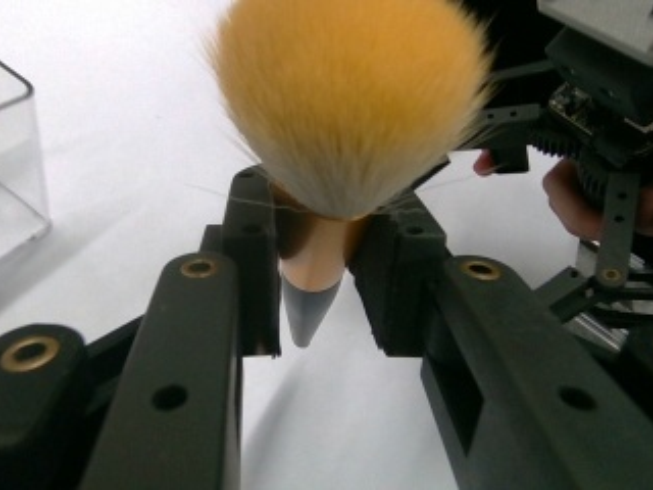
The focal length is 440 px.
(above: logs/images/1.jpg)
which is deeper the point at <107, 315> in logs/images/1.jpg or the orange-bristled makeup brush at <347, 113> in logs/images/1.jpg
The point at <107, 315> in logs/images/1.jpg.
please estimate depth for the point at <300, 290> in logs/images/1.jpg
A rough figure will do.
12 cm.
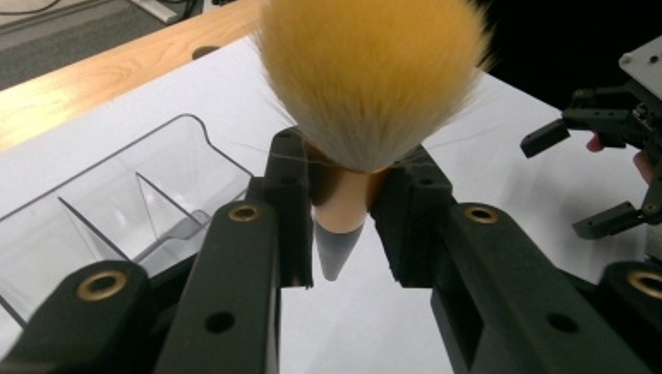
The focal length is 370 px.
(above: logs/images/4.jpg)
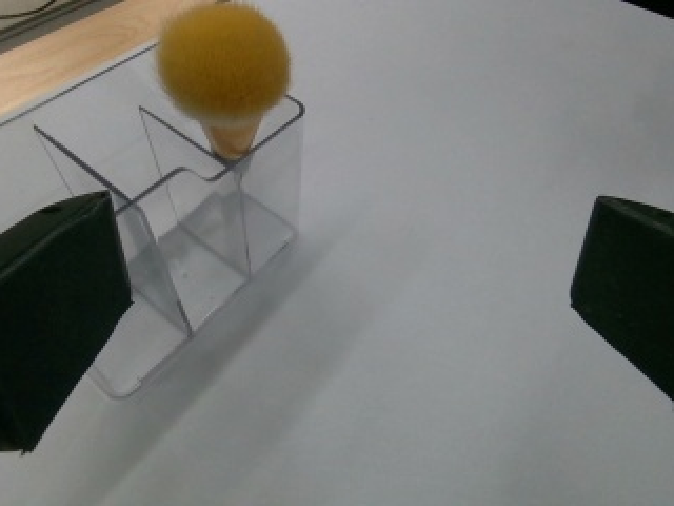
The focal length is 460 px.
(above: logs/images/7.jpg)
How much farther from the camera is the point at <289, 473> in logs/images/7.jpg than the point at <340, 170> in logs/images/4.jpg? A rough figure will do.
9 cm.
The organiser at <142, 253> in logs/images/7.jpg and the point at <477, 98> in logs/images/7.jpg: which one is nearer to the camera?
The organiser at <142, 253> in logs/images/7.jpg.
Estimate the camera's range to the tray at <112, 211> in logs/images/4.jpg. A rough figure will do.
22 cm.
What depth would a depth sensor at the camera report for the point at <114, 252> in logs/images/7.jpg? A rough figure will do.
8 cm.
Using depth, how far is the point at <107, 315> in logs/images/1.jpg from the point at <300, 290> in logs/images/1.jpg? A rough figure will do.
13 cm.
